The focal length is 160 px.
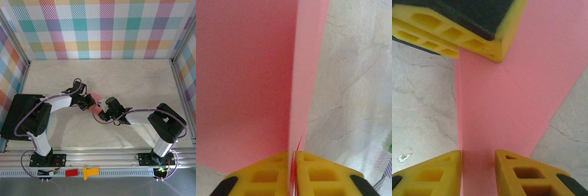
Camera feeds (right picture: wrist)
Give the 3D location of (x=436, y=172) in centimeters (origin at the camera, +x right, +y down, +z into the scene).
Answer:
(-2.4, 3.3, 6.9)

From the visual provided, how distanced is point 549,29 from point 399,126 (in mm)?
148

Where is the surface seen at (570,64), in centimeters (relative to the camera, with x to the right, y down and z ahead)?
(6.4, -2.7, 13.4)

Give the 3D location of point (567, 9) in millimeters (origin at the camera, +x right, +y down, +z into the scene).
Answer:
(66, -75, 142)

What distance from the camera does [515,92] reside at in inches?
4.55

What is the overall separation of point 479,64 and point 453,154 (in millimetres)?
53

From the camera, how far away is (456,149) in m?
0.120

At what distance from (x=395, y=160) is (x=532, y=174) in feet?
0.342

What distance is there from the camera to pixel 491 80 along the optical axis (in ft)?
0.338

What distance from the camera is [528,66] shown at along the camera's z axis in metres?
0.127

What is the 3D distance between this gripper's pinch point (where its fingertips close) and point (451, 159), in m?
0.020

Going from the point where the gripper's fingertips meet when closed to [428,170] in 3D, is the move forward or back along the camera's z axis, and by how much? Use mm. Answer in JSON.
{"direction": "back", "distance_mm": 24}

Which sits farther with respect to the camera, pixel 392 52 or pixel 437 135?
pixel 392 52

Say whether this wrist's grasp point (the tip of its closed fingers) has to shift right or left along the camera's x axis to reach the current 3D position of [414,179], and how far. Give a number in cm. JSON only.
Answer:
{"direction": "left", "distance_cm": 2.3}

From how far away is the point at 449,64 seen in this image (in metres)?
0.143

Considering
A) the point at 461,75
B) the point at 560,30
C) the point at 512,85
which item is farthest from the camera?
the point at 560,30

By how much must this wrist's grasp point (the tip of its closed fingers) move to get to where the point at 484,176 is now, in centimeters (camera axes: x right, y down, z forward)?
(0.4, 1.6, 1.2)

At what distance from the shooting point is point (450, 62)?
14.3 centimetres

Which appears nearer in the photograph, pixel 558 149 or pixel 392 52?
pixel 558 149

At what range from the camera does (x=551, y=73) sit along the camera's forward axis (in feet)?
0.424

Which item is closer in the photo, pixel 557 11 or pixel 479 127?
pixel 479 127

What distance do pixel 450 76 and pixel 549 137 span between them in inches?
3.67

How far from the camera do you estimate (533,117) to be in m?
0.121

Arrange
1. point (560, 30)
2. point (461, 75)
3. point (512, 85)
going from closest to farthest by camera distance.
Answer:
point (461, 75) → point (512, 85) → point (560, 30)

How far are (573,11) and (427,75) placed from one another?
137 millimetres

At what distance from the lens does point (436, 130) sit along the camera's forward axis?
0.409 feet

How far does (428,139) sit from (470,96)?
56 millimetres
